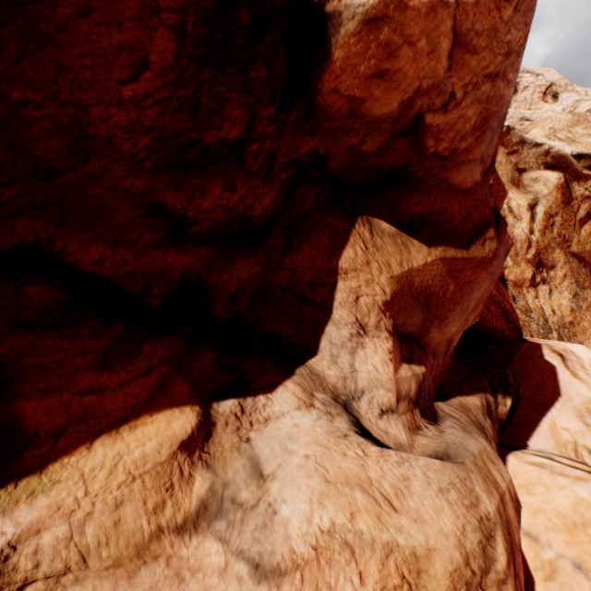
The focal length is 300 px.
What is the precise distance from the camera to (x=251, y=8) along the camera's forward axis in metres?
2.78

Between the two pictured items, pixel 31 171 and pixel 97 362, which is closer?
pixel 97 362

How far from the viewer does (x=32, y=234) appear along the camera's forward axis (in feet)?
8.43

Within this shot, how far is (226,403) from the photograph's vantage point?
255cm

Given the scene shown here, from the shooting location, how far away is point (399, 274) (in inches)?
143

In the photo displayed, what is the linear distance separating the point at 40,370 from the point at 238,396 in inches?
59.0

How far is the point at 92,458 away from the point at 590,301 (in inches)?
741

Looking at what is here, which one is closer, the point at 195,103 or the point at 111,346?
the point at 111,346

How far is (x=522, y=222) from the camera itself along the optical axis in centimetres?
1234

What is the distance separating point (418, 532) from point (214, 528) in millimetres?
1503

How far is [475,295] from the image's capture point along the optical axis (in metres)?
4.53

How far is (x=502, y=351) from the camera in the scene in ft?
32.3

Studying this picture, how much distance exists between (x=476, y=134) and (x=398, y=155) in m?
1.48

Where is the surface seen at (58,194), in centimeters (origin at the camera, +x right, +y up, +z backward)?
(-217, 93, -271)

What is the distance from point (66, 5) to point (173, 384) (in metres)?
3.19

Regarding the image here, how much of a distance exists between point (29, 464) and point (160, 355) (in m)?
1.06

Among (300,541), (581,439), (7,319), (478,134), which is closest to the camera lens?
(300,541)

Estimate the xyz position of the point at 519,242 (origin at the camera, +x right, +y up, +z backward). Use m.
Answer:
(9.35, 2.22, -12.34)

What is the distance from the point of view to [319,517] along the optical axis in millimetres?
2117

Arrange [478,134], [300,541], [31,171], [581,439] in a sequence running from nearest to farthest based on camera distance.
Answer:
[300,541] < [31,171] < [478,134] < [581,439]

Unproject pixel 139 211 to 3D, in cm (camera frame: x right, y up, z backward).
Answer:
(-155, 84, -295)

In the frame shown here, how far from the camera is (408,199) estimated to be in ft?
13.4

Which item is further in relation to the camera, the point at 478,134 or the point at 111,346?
the point at 478,134
